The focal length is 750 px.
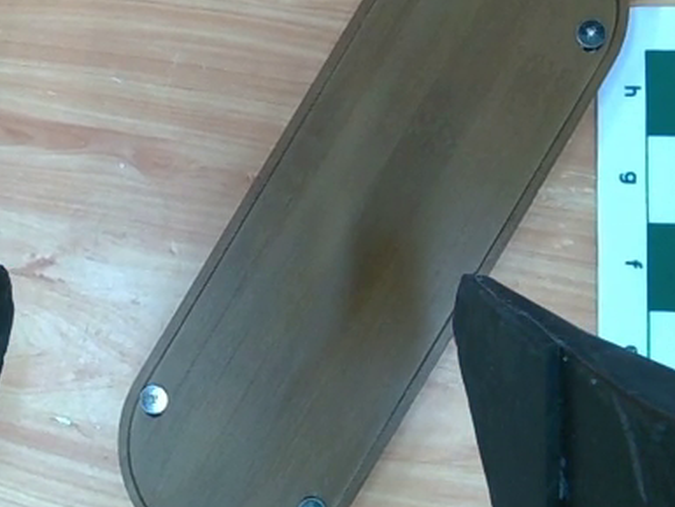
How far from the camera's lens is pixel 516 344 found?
11.6 centimetres

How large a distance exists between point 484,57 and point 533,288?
10.1 centimetres

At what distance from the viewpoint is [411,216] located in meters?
0.309

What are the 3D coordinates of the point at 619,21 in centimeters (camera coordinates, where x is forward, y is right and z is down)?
(30.6, 11.2, -9.3)

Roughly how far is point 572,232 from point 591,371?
24.9cm

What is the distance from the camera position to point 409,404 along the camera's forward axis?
1.015 feet

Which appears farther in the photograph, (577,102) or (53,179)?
(53,179)

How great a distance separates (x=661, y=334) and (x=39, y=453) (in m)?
0.278

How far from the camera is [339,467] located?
31.1 centimetres

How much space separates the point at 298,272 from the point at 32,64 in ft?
0.541

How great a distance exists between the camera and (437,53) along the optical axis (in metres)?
0.309

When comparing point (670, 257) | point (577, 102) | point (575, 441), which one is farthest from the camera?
point (670, 257)

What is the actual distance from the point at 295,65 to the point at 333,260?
9.3 cm

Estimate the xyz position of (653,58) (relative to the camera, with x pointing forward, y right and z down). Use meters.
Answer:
(0.331, 0.135, -0.084)

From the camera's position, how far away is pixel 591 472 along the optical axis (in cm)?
9.2

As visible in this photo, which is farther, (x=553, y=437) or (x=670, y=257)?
(x=670, y=257)

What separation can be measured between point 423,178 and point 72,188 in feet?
0.528

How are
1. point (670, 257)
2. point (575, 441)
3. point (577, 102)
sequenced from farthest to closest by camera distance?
point (670, 257), point (577, 102), point (575, 441)

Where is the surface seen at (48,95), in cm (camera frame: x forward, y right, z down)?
(34.0, -13.7, -7.5)

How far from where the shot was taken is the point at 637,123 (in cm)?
33.1

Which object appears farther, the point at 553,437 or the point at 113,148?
the point at 113,148

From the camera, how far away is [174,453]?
0.312 meters

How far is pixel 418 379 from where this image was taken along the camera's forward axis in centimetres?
30.8
